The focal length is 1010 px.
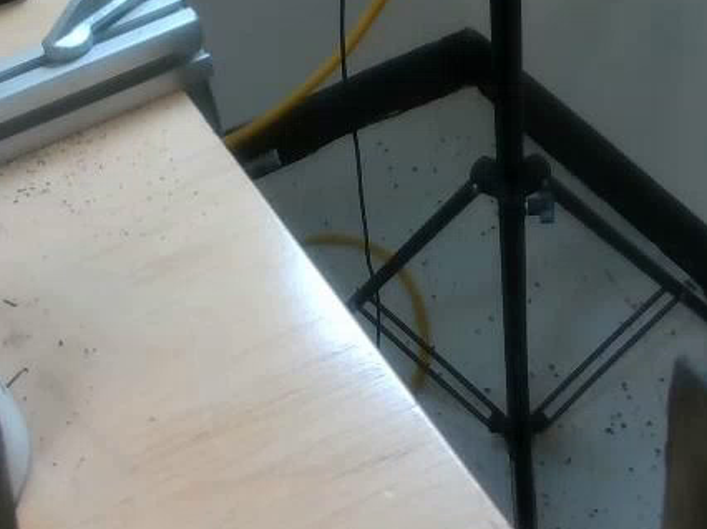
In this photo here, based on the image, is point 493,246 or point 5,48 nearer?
point 5,48

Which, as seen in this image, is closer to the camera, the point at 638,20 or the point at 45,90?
the point at 45,90

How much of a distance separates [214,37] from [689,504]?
1196mm

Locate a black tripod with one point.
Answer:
[502, 93]

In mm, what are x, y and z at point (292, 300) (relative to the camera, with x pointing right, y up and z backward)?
(-22, -13, -360)

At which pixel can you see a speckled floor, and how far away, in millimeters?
(604, 508), 1039 millimeters

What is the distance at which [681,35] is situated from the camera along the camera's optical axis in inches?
42.41

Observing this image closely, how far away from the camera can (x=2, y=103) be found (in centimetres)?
41.8

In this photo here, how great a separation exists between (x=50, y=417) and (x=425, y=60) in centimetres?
120.9

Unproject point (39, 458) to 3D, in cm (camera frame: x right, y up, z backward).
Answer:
(-10.1, -6.3, -32.5)

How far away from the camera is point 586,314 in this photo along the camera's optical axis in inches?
48.06

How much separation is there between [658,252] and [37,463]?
1074 millimetres

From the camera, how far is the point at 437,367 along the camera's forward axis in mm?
1189

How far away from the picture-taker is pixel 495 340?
121.1 centimetres

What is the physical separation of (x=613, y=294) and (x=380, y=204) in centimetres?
34.3

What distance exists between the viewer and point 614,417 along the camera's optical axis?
3.658 feet

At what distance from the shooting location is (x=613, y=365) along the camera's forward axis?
1.161m

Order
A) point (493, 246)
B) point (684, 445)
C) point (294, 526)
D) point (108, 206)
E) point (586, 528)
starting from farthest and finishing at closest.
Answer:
1. point (493, 246)
2. point (586, 528)
3. point (108, 206)
4. point (294, 526)
5. point (684, 445)

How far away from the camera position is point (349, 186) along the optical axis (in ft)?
4.716
